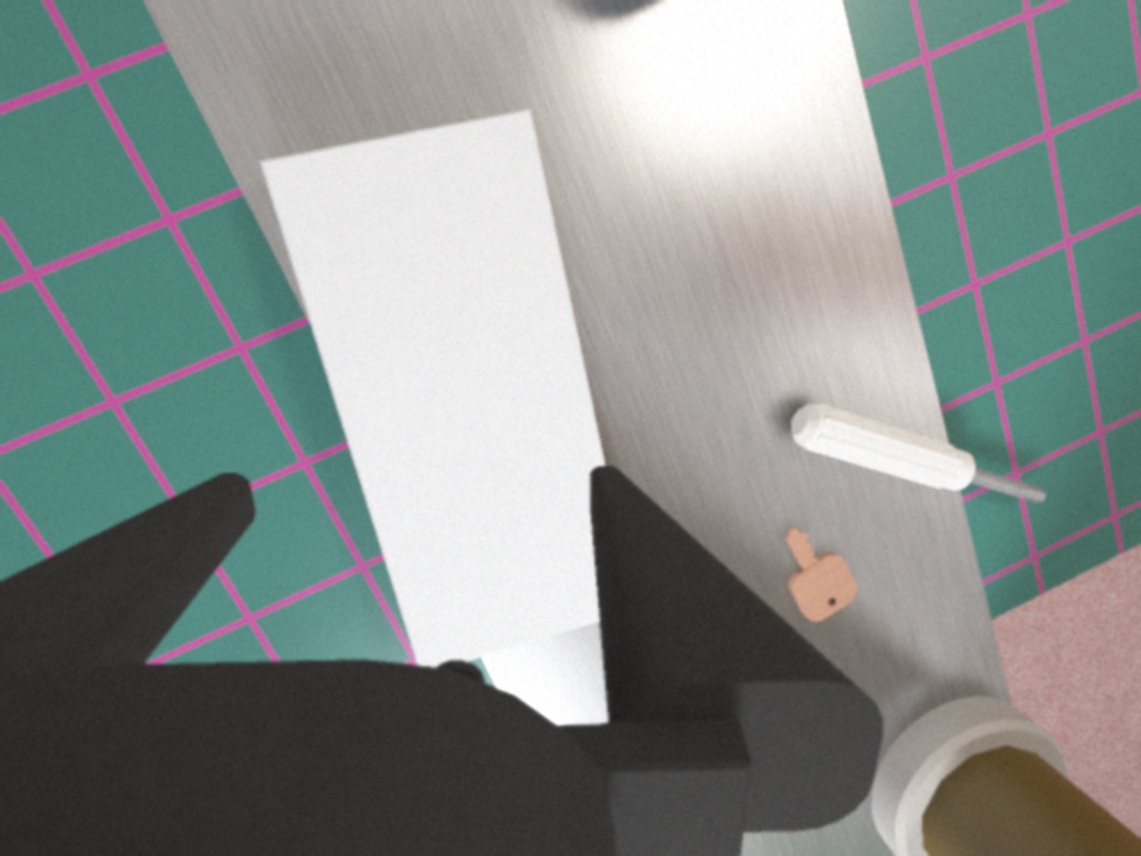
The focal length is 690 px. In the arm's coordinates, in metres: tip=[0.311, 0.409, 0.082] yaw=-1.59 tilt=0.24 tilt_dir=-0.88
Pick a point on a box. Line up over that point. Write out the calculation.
Box: at (453, 373)
Spot straight below the gripper: (425, 400)
Error right in the picture ≈ 0.009 m
Error up in the picture ≈ 0.009 m
Picture right, in the arm's axes = (cos(yaw), sin(yaw)) = (cos(-1.59), sin(-1.59)) = (-0.019, -1.000)
Picture up, in the arm's axes = (-sin(yaw), cos(yaw)) = (1.000, -0.019)
Move = error right × picture right + error up × picture up = 0.009 × (-0.019, -1.000) + 0.009 × (1.000, -0.019) = (0.009, -0.009) m
New position = tip + move = (0.311, 0.409) + (0.009, -0.009) = (0.320, 0.400) m
Length of the move = √(0.009² + (-0.009)²) = 0.013 m
Lined up before the move (within 0.02 m)? 0.013 < 0.02, so yes
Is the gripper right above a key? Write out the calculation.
Key: at (819, 578)
Spot straight below the gripper: (425, 400)
Error right in the picture ≈ 0.155 m
Error up in the picture ≈ -0.086 m
Picture right, in the arm's axes = (cos(yaw), sin(yaw)) = (cos(-1.59), sin(-1.59)) = (-0.019, -1.000)
Picture up, in the arm's axes = (-sin(yaw), cos(yaw)) = (1.000, -0.019)
Move = error right × picture right + error up × picture up = 0.155 × (-0.019, -1.000) + (-0.086) × (1.000, -0.019) = (-0.089, -0.153) m
New position = tip + move = (0.311, 0.409) + (-0.089, -0.153) = (0.222, 0.256) m
Length of the move = √((-0.089)² + (-0.153)²) = 0.177 m
Lined up (within 0.02 m)? 0.177 ≥ 0.02, so no
